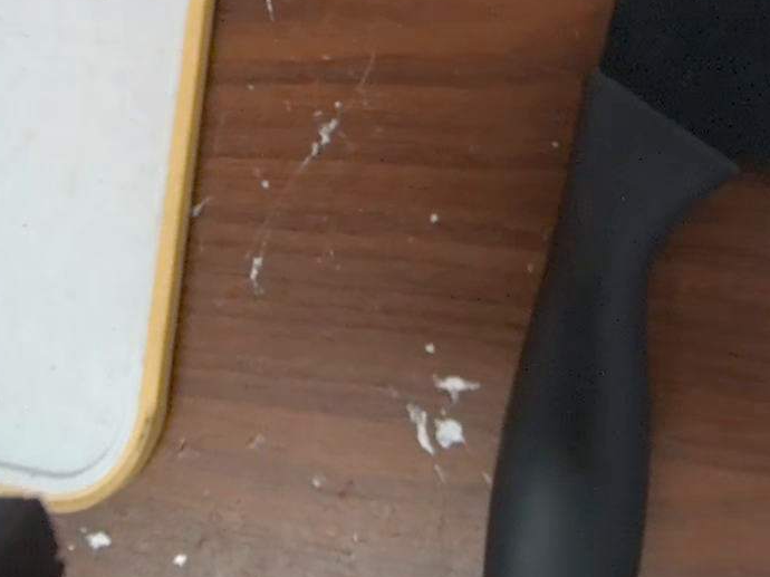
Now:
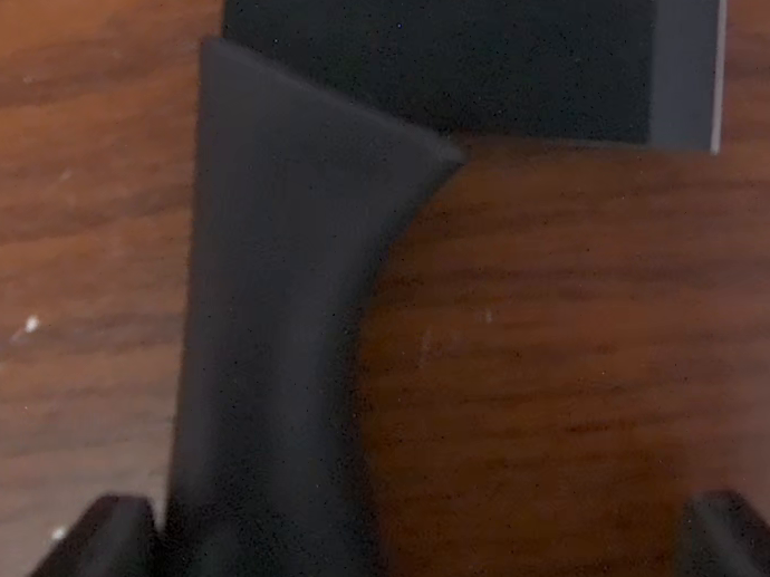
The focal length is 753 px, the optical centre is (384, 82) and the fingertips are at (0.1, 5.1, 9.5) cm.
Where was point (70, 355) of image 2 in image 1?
[455, 242]
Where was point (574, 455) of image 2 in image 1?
out of view
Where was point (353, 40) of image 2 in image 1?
[680, 86]
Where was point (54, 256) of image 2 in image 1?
[456, 180]
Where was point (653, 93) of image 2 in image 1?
out of view
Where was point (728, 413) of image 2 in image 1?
out of view
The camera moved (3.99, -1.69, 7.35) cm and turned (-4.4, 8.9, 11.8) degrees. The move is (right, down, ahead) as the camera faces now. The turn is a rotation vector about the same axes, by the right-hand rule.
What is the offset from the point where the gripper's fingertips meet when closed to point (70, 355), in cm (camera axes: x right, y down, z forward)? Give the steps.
In image 1: (455, 242)
Lens distortion: small
Without the rotation = (455, 242) rotated by (4.4, -8.9, -11.8) degrees = (363, 176)
Shift in x = 363 - 70 = 293 px
Pixels from centre = 363 - 384 = -21 px
Depth = (focal length * move right - pixels from centre * move ahead) / shift = (753 * 3.99 - (-21) * 7.35) / 293 = (3004.47 - (-154.35)) / 293 = 3158.82 / 293 = 10.8 cm
Right of the camera ≈ -4.5 cm
Down from the camera ≈ 3.7 cm
From the fingertips = (right, down, depth) - fingertips = (-4.5, 3.7, 10.8) - (0.1, 5.1, 9.5) = (-4.6, -1.4, 1.3) cm
Is that point where the fingertips would close? no
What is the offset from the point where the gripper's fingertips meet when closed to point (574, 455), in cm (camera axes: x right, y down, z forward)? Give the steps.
In image 1: out of view, so can't triangulate
Depth by eye ≈ 10.0 cm
Right of the camera ≈ 2.5 cm
Down from the camera ≈ 4.6 cm
From the fingertips = (right, down, depth) - fingertips = (2.5, 4.6, 10.0) - (0.1, 5.1, 9.5) = (2.4, -0.5, 0.5) cm
Is that point where the fingertips would close? maybe
